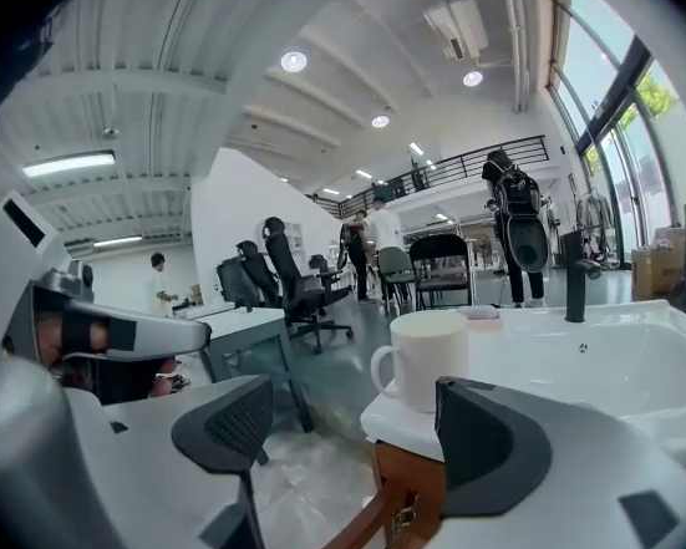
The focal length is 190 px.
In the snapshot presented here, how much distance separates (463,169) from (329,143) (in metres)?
4.79

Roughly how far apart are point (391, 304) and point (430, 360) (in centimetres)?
258.3

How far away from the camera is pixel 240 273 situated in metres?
2.16

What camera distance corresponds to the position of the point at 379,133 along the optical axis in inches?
223.20

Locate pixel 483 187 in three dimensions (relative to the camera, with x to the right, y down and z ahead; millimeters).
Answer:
(3794, -2446, 4145)

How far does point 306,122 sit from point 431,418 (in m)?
7.41

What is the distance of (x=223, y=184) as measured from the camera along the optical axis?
2.76 metres

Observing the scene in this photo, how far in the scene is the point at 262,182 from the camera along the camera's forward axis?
3.54 metres

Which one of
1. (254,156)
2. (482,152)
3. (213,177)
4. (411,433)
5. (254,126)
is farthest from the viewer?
(254,156)

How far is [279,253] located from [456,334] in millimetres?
1453

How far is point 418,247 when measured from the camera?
1328 mm

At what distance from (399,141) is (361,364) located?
6932 millimetres

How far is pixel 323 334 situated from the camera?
1.88 meters

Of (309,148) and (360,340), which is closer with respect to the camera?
(360,340)

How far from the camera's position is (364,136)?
234.16 inches

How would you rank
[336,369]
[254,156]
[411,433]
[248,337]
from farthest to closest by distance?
1. [254,156]
2. [336,369]
3. [248,337]
4. [411,433]

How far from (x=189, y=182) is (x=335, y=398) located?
11.248 ft

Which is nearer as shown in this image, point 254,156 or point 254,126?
point 254,126

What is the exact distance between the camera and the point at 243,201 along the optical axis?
311.1 cm

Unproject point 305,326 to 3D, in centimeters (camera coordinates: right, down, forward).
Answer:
(-35.7, 49.4, 172.6)

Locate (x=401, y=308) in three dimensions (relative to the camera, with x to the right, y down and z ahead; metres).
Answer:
(0.756, 0.433, 2.330)

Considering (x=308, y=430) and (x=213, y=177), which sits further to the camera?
(x=213, y=177)

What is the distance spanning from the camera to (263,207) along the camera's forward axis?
11.514 ft
